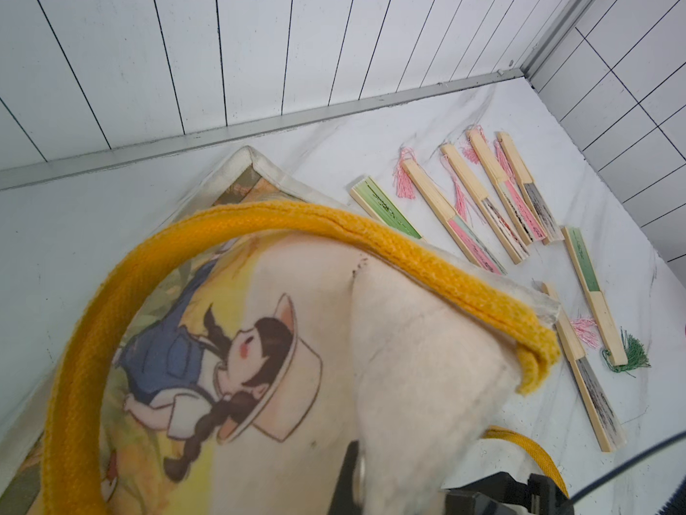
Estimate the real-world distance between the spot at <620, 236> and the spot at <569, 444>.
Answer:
Looks like 37.8cm.
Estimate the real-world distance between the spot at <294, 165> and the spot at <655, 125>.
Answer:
Looks like 67.5cm.
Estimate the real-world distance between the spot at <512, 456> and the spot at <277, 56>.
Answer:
Looks like 50.5cm.
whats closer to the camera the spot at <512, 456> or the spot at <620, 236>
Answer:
Pretty sure it's the spot at <512, 456>.
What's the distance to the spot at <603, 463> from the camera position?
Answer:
Roughly 37.1cm from the viewpoint.
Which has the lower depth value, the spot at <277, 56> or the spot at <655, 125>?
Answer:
The spot at <277, 56> sits closer.
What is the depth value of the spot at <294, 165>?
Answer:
42.5cm or so.
